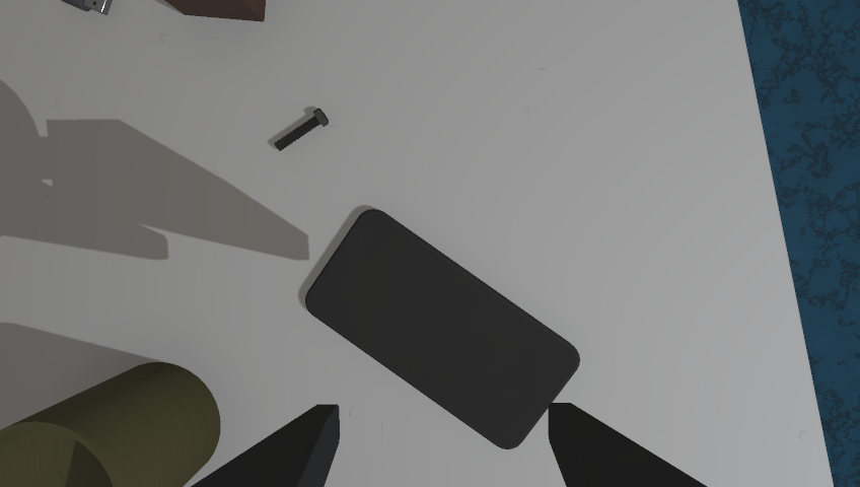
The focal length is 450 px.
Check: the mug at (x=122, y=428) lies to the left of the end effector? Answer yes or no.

Yes

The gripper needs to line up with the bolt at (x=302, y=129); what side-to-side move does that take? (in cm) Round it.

Roughly 8 centimetres to the left.

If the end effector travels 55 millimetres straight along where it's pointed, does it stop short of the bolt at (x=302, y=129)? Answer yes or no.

Yes

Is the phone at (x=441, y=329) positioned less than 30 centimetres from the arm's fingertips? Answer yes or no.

Yes

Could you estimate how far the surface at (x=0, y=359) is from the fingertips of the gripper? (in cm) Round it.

About 32 centimetres straight-line.

